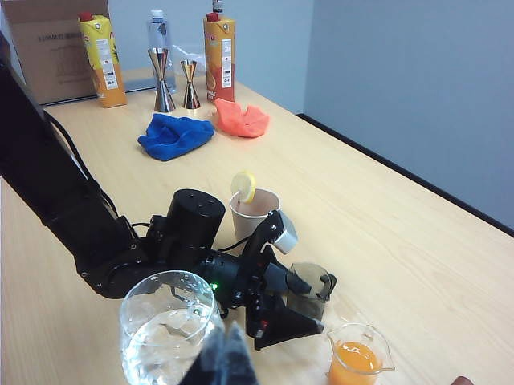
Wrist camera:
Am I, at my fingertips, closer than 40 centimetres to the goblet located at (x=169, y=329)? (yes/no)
Yes
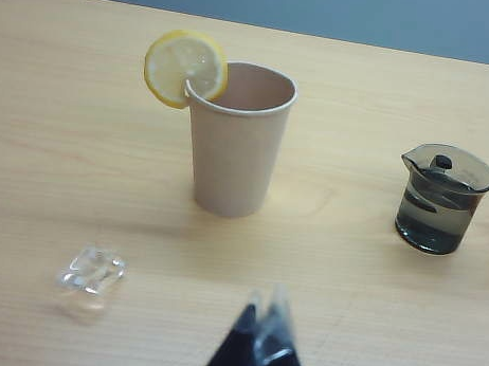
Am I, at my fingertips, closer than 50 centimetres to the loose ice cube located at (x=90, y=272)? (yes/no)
Yes
